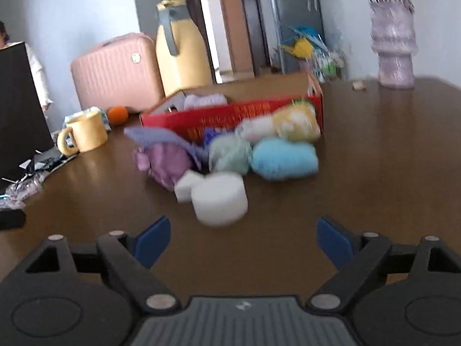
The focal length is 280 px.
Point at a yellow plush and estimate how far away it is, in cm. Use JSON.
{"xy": [295, 117], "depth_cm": 36.4}
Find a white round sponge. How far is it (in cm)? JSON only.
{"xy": [220, 198], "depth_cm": 28.8}
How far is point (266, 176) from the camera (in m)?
0.347
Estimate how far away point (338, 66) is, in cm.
212.1
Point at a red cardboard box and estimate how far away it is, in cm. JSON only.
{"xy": [244, 111], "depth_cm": 47.3}
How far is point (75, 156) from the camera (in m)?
0.588
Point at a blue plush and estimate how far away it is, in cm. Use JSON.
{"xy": [284, 158], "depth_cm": 34.4}
